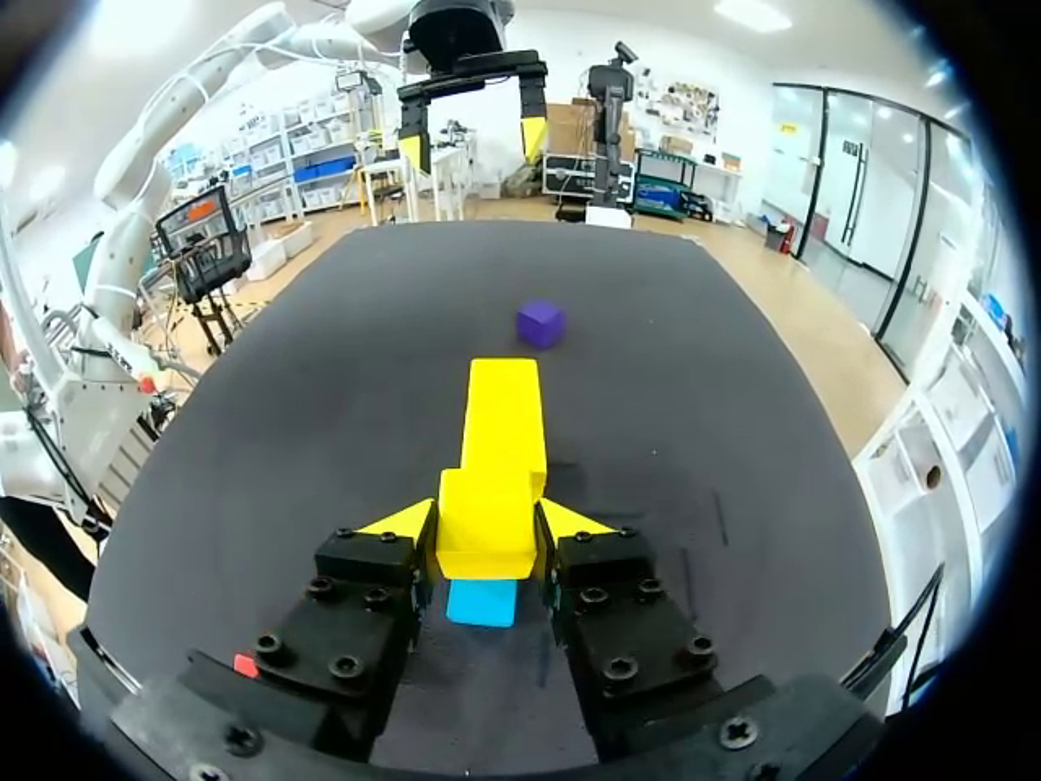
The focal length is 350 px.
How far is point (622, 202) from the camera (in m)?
3.02
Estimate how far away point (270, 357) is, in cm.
30.9
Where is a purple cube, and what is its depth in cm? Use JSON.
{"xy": [540, 321], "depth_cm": 28.9}
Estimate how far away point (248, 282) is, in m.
2.32
